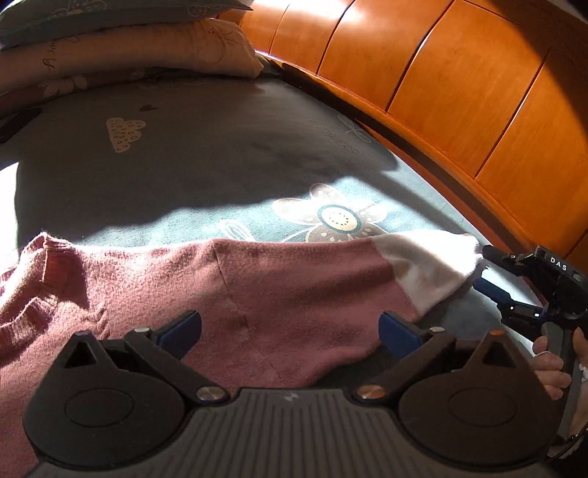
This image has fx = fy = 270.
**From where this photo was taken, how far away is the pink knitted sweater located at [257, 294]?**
23.5 cm

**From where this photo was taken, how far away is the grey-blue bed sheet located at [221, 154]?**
37.8 cm

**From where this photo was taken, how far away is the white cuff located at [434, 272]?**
32.2 cm

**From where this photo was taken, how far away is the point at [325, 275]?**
27.6 cm

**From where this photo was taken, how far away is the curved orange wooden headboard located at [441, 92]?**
45.2 cm

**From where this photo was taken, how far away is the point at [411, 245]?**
34.9 cm

